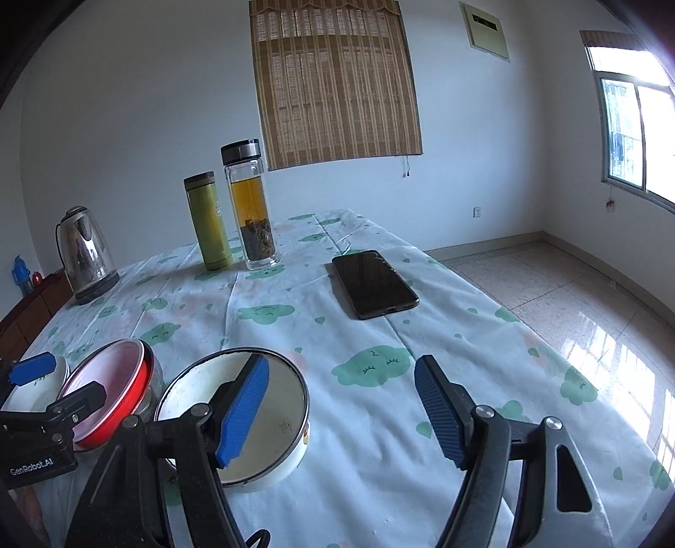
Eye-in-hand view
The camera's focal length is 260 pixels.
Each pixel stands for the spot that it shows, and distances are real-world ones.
What is the Euclidean distance between pixel <483, 161> and pixel <494, 114>? Answer in a sentence.
Answer:
Between pixel <483, 161> and pixel <494, 114>, the distance is 0.52 m.
From pixel <368, 313>, how far is pixel <260, 99>? Answer in a sentence.
Answer:
Taking depth into account, pixel <368, 313> and pixel <260, 99> are 1.79 m apart.
What depth does the camera see pixel <253, 119> at? Answer in a sentence.
Answer:
From the lens, pixel <253, 119> is about 1.37 m away.
I want to know how far pixel <181, 149> is from pixel <253, 119>. Answer in a sentence.
Answer:
As the crow flies, pixel <181, 149> to pixel <253, 119> is 0.53 m.
How far into the scene is pixel <494, 114>, counting from the camera? Answer in a sentence.
Answer:
Pixel <494, 114> sits 1.65 m from the camera.
For this image, is the camera closer to pixel <468, 101> or not, when compared with pixel <483, 161>? (yes/no)
Answer:
Yes.
the depth at pixel <260, 99>? Answer in a sentence.
Answer:
Measured from the camera, pixel <260, 99> is 1.34 m away.
